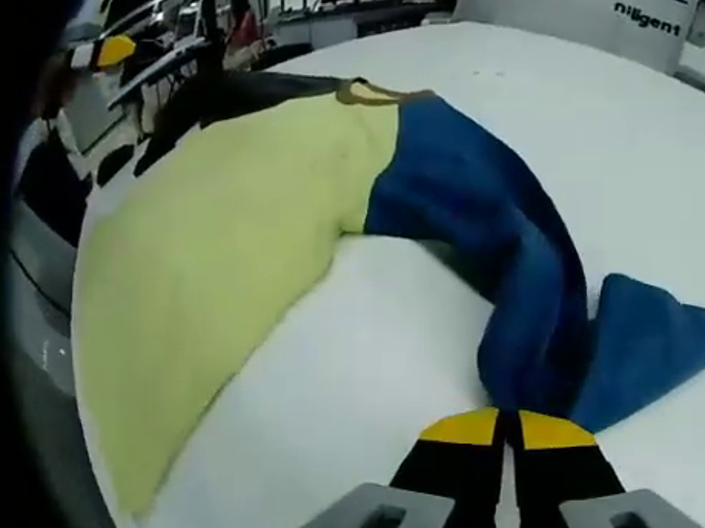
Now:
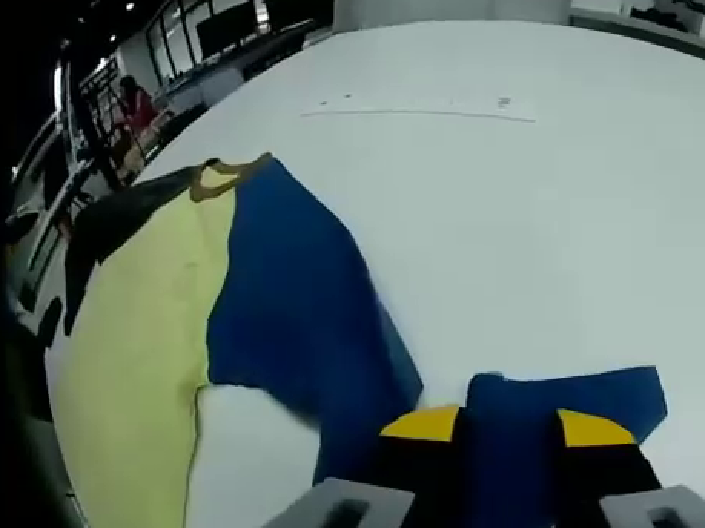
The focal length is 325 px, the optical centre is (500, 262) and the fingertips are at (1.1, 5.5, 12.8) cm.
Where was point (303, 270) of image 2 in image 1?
[480, 175]
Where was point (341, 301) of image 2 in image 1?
[520, 201]
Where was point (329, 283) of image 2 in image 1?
[507, 188]
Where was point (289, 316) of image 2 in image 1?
[466, 199]
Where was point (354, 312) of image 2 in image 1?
[536, 213]
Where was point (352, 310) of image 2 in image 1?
[534, 211]
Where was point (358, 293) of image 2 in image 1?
[539, 202]
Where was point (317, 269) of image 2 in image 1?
[494, 177]
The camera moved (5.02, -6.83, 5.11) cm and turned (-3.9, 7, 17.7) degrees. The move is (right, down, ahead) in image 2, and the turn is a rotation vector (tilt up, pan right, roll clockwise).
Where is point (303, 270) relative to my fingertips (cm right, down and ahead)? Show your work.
In image 1: (480, 175)
Lens distortion: too large to triangulate
Depth ≈ 16.0 cm
Right of the camera ≈ -11.2 cm
Down from the camera ≈ 0.5 cm
Offset = (right, down, depth) - fingertips = (-11.2, 0.5, 16.0) - (1.1, 5.5, 12.8) = (-12.3, -5.0, 3.2) cm
Between the fingers? no
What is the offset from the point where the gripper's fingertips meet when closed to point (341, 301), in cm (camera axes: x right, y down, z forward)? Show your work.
In image 1: (520, 201)
Lens distortion: large, but it has little effect on this depth
With the camera's turn undone = (520, 201) rotated by (3.9, -7, -17.7) degrees = (458, 181)
Disparity in y = 181 - 301 = -120 px
Pixels from centre = 181 - 262 = -81 px
Depth = (focal length × move down - pixels from centre × move ahead) / disparity = (325 × (-6.83) - (-81) × 5.11) / (-120) = (-2219.75 - (-413.91)) / (-120) = -1805.84 / (-120) = 15.0 cm
Right of the camera ≈ -8.0 cm
Down from the camera ≈ 2.0 cm
Offset = (right, down, depth) - fingertips = (-8.0, 2.0, 15.0) - (1.1, 5.5, 12.8) = (-9.1, -3.5, 2.2) cm
Between the fingers? no
